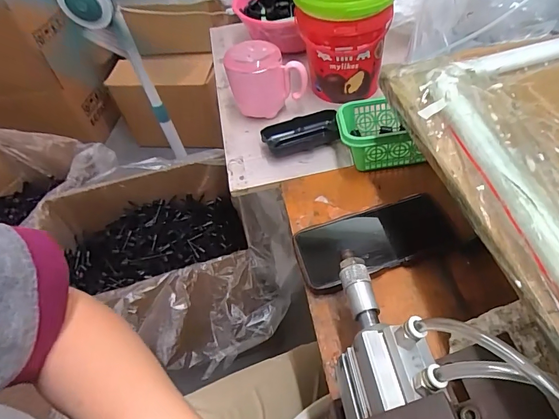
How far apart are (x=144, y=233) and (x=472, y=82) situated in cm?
80.6

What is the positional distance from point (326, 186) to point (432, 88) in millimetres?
181

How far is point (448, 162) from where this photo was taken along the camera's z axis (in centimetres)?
28.3

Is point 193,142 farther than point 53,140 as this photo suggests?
Yes

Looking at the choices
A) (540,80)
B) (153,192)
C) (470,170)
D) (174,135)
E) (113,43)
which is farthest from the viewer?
(113,43)

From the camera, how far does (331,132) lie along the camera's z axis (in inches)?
21.14

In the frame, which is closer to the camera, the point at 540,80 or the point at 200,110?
the point at 540,80

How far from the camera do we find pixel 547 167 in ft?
0.85

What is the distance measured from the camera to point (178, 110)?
62.88 inches

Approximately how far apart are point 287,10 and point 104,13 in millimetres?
445

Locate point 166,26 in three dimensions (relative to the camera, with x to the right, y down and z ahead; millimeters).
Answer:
(-319, -534, 1204)

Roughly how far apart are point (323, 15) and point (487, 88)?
25.1 cm

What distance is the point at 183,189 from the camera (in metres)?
1.01

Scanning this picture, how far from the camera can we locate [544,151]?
0.886 feet

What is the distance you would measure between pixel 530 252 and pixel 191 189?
2.895ft

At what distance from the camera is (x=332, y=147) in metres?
0.53

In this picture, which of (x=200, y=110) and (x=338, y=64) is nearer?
(x=338, y=64)

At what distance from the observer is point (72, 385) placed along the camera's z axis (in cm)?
27.7

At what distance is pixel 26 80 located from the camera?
65.80 inches

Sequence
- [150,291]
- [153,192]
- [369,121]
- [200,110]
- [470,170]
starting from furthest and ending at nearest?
[200,110]
[153,192]
[150,291]
[369,121]
[470,170]

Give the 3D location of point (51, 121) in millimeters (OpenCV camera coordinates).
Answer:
(-930, -365, 1774)

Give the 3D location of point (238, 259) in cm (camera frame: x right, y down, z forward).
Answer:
(-7.3, 9.7, 75.5)

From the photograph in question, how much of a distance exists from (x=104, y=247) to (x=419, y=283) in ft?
2.60
